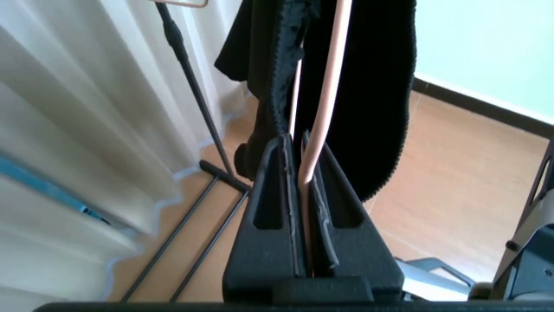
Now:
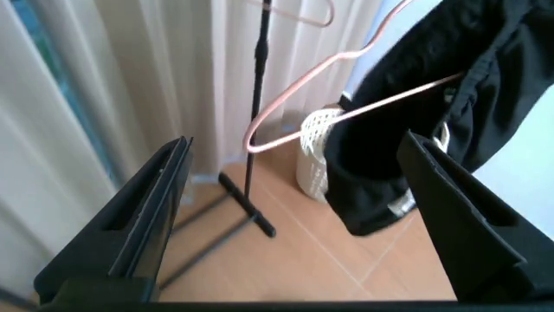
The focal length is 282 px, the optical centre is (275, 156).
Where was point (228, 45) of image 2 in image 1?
[143, 34]
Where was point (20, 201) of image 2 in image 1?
[0, 271]
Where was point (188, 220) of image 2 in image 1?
[184, 218]
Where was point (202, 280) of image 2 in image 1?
[217, 268]
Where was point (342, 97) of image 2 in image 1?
hidden
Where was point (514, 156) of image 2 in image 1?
[485, 44]
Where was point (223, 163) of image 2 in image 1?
[198, 149]
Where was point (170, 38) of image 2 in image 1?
[71, 53]
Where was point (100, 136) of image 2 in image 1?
[50, 180]
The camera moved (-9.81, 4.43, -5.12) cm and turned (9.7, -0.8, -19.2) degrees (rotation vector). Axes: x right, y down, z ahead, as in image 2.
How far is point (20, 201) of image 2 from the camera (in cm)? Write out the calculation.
Same point in image 1: (0, 271)
Lens distortion: small
With the camera's turn undone = (0, 271) rotated by (-9.7, 0.8, 19.2) degrees = (-39, 223)
Shift in x = -39 − 20 = -59 px
Pixels from centre = -39 − 275 = -314 px
Depth = (focal length × move right − pixels from centre × move ahead) / shift = (282 × (-9.81) − (-314) × (-5.12)) / (-59) = (-2766.42 − 1607.68) / (-59) = -4374.1 / (-59) = 74.1 cm
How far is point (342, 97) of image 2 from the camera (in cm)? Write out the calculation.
Same point in image 1: hidden, so can't triangulate
Depth by eye ≈ 176.5 cm
